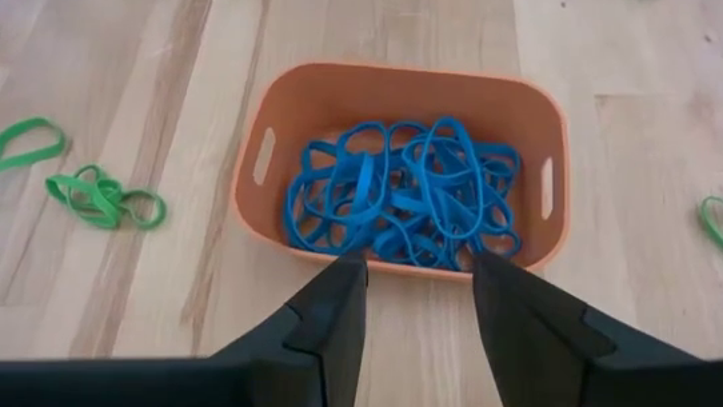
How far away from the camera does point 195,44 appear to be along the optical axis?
0.325 metres

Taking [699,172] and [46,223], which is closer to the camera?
[699,172]

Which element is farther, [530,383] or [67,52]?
[67,52]

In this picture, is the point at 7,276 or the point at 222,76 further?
the point at 222,76

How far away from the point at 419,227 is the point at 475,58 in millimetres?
145

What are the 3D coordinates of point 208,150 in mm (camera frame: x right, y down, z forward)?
(-99, -35, 287)

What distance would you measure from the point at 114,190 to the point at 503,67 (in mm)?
267

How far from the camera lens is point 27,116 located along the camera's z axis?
0.310 metres

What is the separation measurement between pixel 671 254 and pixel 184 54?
0.346 meters

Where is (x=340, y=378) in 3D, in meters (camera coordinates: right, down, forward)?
(-0.003, 0.029, 0.072)

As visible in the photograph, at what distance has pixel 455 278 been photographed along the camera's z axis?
20.5 centimetres

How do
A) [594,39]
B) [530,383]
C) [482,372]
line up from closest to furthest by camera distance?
[530,383]
[482,372]
[594,39]

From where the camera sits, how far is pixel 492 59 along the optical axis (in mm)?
298

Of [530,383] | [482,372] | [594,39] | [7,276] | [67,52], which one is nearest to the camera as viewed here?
[530,383]

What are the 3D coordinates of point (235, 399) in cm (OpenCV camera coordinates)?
(-1.0, 1.6, 3.6)

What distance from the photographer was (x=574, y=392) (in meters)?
0.062

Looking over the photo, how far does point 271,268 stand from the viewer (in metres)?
0.251

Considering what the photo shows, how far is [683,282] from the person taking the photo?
0.228 m

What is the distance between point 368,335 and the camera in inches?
9.11

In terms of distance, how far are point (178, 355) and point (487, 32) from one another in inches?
11.37

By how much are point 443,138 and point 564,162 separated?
2.64 inches

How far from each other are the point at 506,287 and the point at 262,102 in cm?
17.5

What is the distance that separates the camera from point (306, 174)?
0.254m
